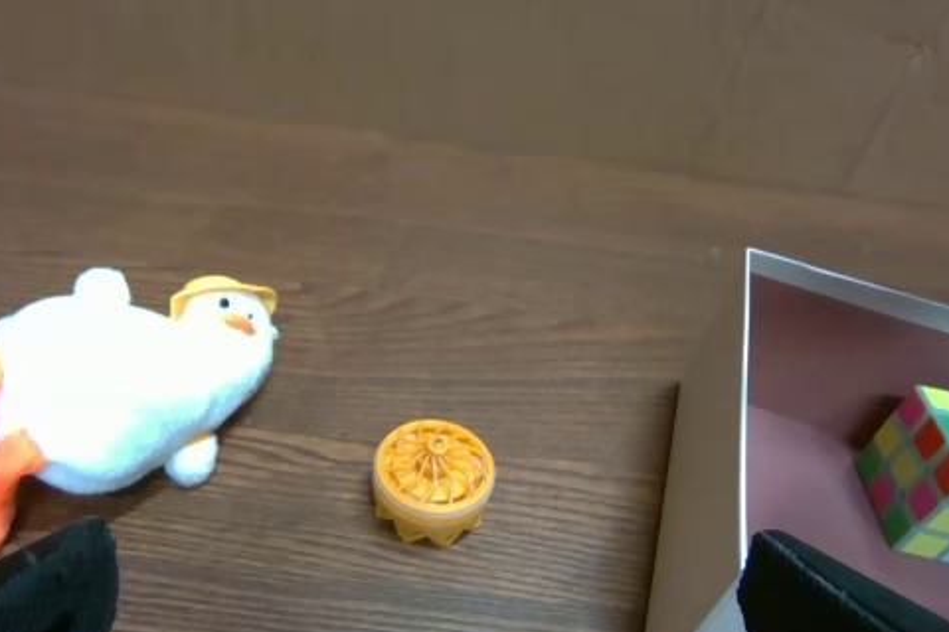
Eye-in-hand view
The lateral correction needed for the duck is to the left.
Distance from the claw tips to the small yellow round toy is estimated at 0.182 metres.
